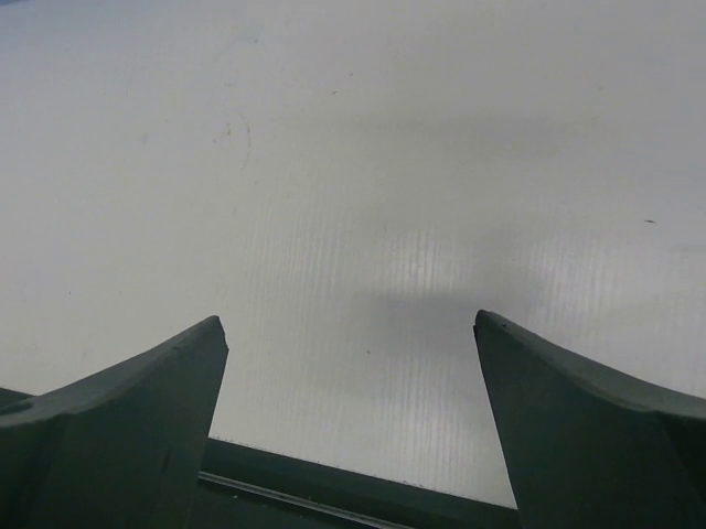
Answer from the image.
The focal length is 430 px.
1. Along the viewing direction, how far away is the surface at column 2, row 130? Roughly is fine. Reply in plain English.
About 39 cm from the camera.
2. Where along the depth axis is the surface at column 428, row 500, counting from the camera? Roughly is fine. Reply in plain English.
28 cm or so.
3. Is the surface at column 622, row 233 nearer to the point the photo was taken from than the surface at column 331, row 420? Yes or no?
yes
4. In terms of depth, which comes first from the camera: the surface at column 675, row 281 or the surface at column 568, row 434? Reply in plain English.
The surface at column 568, row 434 is in front.
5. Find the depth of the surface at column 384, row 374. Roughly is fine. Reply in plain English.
29 cm.
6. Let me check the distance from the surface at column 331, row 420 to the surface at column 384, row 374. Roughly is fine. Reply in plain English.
It comes to 5 cm.
